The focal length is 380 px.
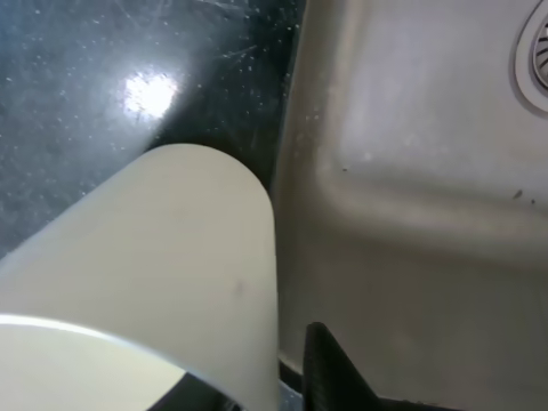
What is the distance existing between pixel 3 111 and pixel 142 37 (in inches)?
2.29

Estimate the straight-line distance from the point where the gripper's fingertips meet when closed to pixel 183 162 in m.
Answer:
0.06

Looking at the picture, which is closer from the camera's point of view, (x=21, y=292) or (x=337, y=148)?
(x=21, y=292)

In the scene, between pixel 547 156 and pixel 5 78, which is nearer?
pixel 5 78

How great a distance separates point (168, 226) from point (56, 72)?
7.3 cm

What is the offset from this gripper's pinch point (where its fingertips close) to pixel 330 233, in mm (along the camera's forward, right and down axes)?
(236, 50, -11)

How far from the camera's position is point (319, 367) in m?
0.07

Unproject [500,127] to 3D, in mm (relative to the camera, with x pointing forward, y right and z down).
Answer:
(307, 187, -65)

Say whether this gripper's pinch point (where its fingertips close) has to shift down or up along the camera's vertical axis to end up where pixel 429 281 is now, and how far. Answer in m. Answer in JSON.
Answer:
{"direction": "down", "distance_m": 0.031}

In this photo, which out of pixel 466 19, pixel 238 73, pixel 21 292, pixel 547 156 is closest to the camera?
pixel 21 292

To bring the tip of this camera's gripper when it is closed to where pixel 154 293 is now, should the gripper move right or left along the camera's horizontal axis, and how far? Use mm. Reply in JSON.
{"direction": "left", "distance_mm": 22}

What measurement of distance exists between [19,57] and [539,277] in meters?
0.42

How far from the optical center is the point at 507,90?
0.29m

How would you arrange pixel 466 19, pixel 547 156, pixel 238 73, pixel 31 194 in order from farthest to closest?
pixel 547 156, pixel 466 19, pixel 31 194, pixel 238 73

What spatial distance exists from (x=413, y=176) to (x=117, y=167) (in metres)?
0.27

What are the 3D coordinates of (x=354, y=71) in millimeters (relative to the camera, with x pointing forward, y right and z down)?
(286, 62, -103)

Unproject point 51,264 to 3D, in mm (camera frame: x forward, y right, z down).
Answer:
(67, -40, 11)

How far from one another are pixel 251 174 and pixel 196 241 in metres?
0.05

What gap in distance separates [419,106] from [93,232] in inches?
11.21

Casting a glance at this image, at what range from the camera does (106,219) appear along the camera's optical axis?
82 mm

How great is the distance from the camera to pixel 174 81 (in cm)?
11.7

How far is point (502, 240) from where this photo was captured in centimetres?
34.9

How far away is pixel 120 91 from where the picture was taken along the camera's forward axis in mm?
120

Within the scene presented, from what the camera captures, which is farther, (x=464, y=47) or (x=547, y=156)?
(x=547, y=156)

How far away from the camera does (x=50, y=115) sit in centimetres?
12.6

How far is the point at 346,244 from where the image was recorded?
332mm

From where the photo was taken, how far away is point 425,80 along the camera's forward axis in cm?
29.0
